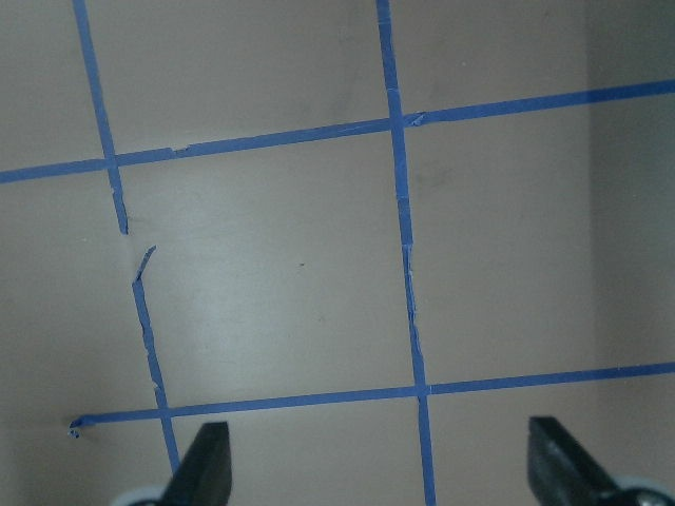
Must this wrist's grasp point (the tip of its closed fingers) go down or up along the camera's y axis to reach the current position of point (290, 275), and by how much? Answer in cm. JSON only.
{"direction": "up", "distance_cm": 3.9}

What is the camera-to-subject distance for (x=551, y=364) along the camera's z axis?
43.9cm

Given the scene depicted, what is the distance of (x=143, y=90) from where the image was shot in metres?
0.403

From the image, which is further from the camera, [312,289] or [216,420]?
[216,420]

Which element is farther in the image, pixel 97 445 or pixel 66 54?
pixel 97 445

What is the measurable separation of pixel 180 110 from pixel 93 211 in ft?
0.394

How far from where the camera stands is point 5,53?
402 millimetres

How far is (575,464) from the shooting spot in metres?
0.117

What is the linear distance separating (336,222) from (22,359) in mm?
329

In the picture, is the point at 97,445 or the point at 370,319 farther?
the point at 97,445

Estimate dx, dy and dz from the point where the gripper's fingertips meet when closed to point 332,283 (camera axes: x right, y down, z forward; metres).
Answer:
(-0.017, -0.033, 0.273)

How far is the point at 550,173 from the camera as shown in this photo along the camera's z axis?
40.1 centimetres

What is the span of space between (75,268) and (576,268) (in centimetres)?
44.1

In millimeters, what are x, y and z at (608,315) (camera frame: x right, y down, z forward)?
(235, 53, 426)

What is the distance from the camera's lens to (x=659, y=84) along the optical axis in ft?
1.247

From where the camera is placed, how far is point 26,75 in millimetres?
405

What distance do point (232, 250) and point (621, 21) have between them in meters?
0.360

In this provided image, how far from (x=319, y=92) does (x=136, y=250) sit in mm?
211

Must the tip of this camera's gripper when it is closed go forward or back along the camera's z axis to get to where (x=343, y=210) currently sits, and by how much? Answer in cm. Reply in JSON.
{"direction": "forward", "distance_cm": 25.7}

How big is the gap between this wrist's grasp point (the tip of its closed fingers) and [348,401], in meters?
0.309

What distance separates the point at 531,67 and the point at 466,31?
58 mm

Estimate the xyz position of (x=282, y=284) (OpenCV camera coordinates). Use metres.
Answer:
(-0.050, 0.026, 0.436)

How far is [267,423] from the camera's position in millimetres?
468

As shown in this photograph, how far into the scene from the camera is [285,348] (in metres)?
0.450

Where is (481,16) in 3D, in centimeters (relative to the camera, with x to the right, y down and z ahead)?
(11.0, -18.4, 37.7)

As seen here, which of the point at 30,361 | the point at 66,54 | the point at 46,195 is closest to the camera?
the point at 66,54

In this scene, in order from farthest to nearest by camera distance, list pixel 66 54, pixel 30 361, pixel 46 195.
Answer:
pixel 30 361, pixel 46 195, pixel 66 54
